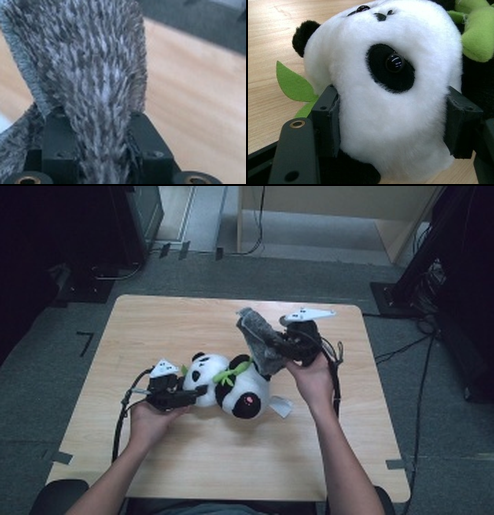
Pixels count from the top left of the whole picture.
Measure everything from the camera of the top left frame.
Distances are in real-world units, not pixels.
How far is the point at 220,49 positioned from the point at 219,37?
111.1cm

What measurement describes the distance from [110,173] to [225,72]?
0.34m

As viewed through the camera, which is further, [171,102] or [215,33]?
[215,33]

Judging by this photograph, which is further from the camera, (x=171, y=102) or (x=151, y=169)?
(x=171, y=102)

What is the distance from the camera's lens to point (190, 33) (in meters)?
1.49

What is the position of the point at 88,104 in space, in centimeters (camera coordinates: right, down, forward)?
(-1.0, 0.3, 8.8)

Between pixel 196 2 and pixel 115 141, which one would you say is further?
pixel 196 2

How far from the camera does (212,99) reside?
36.1cm

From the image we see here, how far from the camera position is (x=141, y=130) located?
89 mm

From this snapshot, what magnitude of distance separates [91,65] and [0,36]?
38.0 centimetres

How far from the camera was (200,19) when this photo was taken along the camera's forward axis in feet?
5.13

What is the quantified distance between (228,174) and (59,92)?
24.9 centimetres

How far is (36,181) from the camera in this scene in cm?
6.8

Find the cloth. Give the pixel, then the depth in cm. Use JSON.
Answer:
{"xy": [88, 72], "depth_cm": 9.1}

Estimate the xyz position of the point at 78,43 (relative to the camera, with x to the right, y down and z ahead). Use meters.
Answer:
(-0.013, -0.014, 0.093)

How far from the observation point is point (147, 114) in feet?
1.13

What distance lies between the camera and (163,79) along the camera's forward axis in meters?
0.38

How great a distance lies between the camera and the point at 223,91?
0.37 metres
